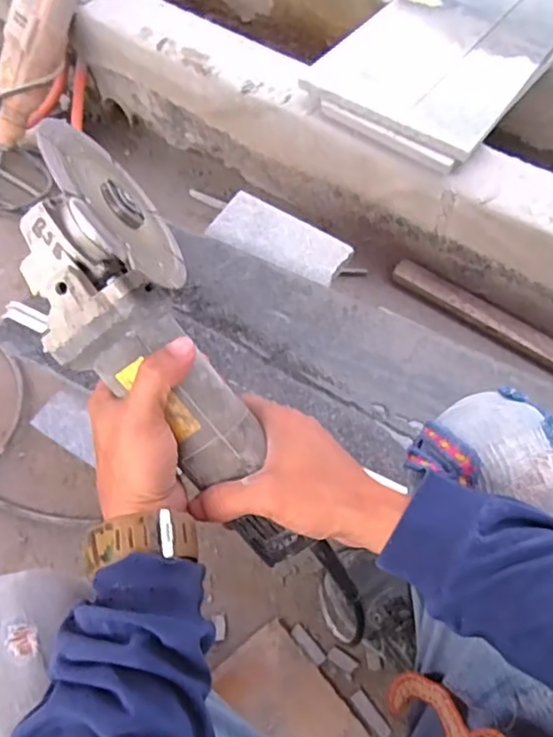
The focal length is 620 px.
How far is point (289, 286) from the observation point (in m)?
0.830

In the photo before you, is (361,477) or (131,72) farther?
(131,72)

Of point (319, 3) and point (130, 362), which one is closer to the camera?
point (130, 362)

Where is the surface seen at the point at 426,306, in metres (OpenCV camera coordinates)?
(0.259, -0.104, 1.064)

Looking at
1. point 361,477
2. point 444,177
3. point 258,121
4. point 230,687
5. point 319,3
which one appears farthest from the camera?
point 319,3

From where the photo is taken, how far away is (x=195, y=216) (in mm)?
1185

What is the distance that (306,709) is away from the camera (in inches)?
30.12

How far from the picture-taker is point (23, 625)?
1.145 ft

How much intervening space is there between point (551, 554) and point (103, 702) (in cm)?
25.1

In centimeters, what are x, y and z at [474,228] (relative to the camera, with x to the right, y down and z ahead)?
(30.9, -21.6, 97.0)

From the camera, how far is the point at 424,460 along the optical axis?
42.1cm

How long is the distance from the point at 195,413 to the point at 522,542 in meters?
0.204

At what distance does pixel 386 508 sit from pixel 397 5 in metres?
1.031

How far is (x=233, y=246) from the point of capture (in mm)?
887

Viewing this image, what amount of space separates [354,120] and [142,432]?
0.768m

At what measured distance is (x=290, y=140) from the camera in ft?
3.487

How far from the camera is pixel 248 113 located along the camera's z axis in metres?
1.078

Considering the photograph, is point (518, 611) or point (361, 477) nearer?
point (518, 611)

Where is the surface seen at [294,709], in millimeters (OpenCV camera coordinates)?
(24, 444, 767)

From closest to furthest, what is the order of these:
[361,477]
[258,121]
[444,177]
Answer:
[361,477] → [444,177] → [258,121]

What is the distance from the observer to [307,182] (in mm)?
1117

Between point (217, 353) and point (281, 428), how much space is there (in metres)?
0.403

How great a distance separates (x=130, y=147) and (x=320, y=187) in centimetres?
42.9
